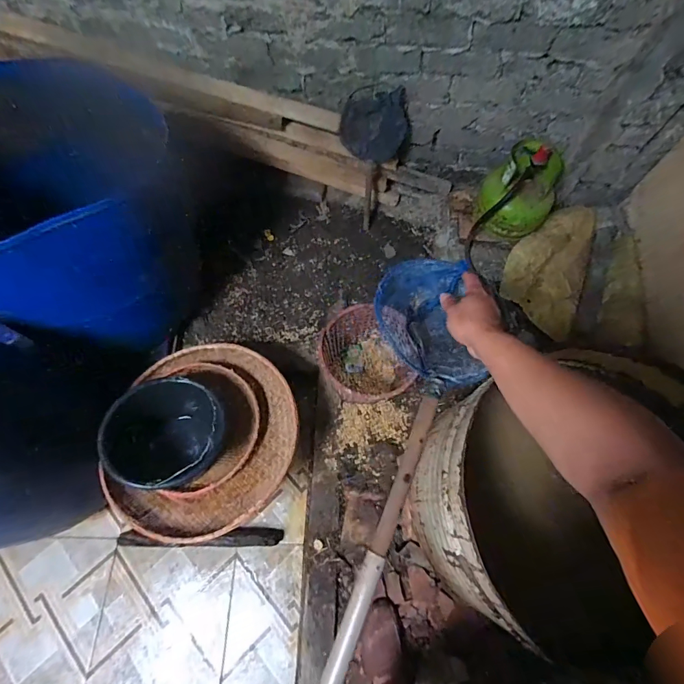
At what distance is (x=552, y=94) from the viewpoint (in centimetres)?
123.0

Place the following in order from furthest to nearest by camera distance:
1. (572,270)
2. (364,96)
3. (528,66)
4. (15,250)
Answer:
(572,270)
(364,96)
(528,66)
(15,250)

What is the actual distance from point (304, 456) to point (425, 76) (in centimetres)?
133.7

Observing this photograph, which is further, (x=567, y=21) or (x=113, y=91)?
(x=113, y=91)

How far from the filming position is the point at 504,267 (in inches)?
57.97

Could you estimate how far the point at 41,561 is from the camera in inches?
50.17

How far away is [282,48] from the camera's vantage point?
3.892 feet

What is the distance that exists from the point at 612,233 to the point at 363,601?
5.681ft

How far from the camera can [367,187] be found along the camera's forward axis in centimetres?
148.9

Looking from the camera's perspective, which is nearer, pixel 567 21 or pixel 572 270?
pixel 567 21

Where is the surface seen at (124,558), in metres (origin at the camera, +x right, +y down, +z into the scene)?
(-0.731, 0.729, 1.286)

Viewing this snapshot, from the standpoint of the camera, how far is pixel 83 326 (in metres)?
1.23

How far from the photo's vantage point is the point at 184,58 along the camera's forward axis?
1.23m

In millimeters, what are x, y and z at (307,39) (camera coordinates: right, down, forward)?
(-103, -915, 1155)

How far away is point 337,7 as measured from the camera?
3.501 ft

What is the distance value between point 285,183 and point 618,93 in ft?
3.82

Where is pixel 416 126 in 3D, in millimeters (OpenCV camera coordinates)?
(266, -771, 1369)

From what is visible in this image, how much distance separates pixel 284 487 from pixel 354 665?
54.3cm

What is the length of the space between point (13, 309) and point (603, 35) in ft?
5.93

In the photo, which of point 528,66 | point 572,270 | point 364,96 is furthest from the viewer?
point 572,270

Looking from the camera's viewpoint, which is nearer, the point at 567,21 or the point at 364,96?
the point at 567,21

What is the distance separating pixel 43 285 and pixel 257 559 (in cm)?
107.7

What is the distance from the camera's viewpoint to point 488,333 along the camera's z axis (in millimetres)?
487
